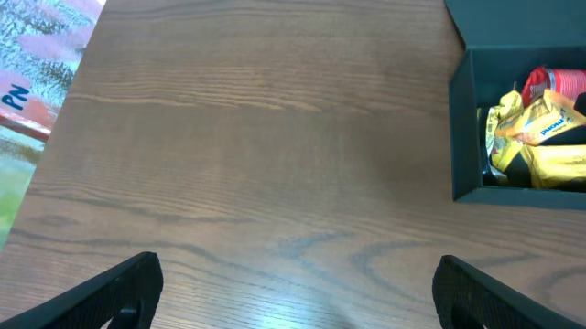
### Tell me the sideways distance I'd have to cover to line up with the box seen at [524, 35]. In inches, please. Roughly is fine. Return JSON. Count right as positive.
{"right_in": 11}

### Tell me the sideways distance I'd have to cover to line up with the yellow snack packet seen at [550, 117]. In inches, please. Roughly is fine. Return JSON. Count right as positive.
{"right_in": 11}

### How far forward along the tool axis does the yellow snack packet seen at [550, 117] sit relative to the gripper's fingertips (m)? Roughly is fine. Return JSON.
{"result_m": 0.24}

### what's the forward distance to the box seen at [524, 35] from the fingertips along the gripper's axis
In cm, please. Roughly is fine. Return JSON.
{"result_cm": 34}

